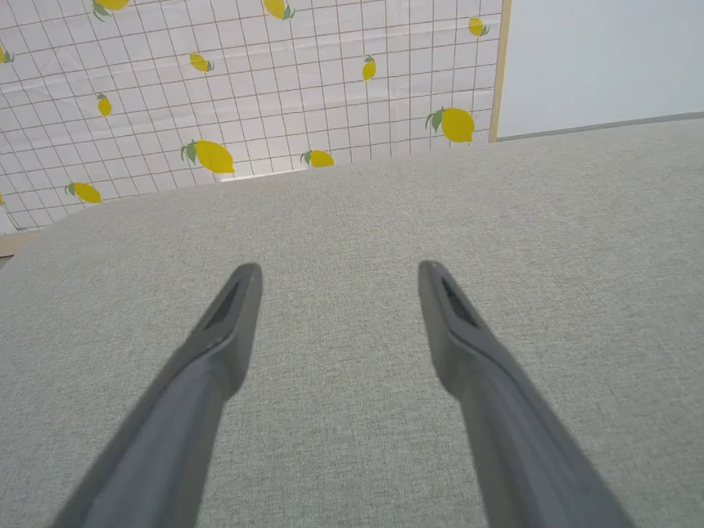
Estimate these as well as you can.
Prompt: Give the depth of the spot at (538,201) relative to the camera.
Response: Estimated at 342 mm.

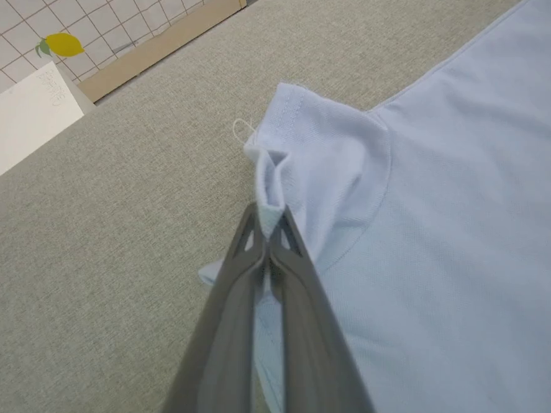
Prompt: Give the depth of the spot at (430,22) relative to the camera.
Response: Estimated at 211 mm.

